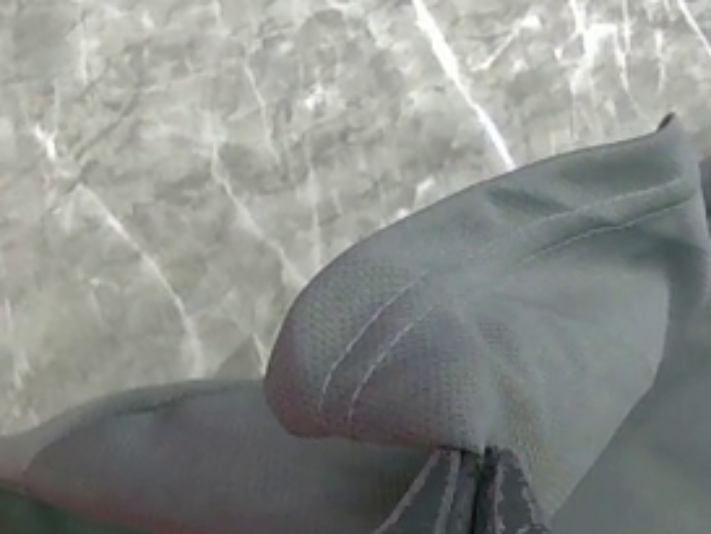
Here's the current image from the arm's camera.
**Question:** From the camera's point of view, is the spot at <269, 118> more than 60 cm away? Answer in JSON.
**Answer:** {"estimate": false}

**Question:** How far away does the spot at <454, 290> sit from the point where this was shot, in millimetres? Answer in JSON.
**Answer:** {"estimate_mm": 187}

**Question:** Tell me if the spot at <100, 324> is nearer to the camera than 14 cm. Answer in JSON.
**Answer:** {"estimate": false}

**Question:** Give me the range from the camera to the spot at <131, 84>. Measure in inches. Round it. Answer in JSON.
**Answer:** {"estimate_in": 13}

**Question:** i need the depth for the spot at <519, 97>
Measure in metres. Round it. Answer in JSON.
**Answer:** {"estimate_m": 0.36}

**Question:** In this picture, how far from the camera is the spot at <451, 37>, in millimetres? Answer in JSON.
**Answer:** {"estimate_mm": 358}

